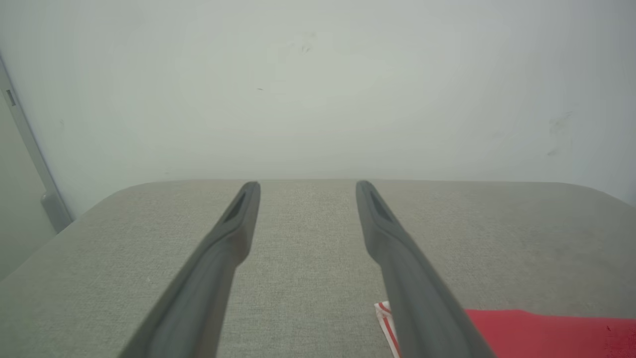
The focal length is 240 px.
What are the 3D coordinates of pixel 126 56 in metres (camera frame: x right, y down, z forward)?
(-0.434, -0.259, 0.546)

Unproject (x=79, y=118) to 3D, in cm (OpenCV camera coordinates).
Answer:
(-60.5, -13.2, 60.3)

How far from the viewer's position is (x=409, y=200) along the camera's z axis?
0.438m

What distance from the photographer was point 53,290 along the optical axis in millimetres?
261

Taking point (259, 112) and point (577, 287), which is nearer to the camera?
point (577, 287)

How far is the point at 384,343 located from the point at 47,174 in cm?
95.7

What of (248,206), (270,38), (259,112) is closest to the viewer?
(248,206)

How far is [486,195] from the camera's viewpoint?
0.463m

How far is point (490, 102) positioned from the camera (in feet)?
2.049

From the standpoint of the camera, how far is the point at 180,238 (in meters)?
0.336

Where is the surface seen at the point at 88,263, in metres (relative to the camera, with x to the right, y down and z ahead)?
(-0.289, 0.118, 0.298)

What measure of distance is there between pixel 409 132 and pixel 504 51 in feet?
0.945

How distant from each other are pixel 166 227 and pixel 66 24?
0.551 metres

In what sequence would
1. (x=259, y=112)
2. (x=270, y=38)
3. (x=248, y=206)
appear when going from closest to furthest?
(x=248, y=206) → (x=270, y=38) → (x=259, y=112)

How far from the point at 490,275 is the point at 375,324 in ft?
0.540

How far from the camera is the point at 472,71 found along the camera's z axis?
23.27 inches

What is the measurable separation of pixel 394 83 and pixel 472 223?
368 mm

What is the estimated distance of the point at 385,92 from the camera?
60.2 centimetres

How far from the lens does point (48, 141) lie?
629 mm

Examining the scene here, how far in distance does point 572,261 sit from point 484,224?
0.111 metres

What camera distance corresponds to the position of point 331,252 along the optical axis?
0.317 meters

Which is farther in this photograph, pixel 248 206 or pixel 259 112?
pixel 259 112

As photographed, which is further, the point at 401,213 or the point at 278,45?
the point at 278,45
